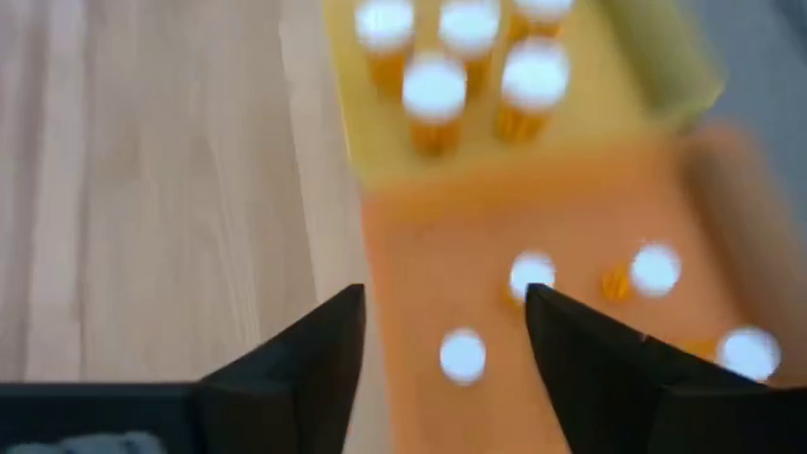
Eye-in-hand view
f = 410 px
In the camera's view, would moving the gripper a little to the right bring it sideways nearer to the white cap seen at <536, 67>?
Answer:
yes
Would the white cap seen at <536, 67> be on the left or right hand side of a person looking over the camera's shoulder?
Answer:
right
